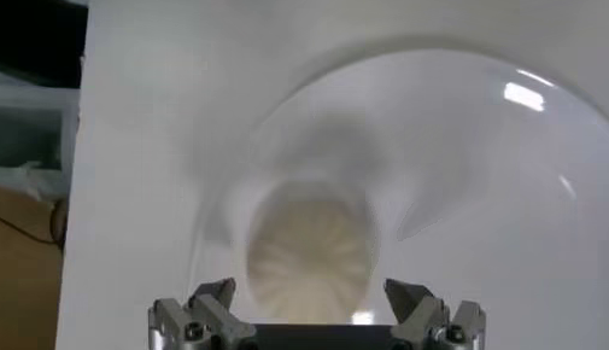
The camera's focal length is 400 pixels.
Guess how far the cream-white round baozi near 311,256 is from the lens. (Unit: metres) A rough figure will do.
It's roughly 0.27 m from the lens.
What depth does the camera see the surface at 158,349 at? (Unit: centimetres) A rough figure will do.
The depth is 16 cm.
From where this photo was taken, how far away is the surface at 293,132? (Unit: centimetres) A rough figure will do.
27 cm or so.
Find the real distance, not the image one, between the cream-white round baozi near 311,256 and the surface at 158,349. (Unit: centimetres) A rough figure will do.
Looks like 13 cm.
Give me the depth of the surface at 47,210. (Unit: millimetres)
The depth is 964 mm.
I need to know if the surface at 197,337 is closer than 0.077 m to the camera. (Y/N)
N
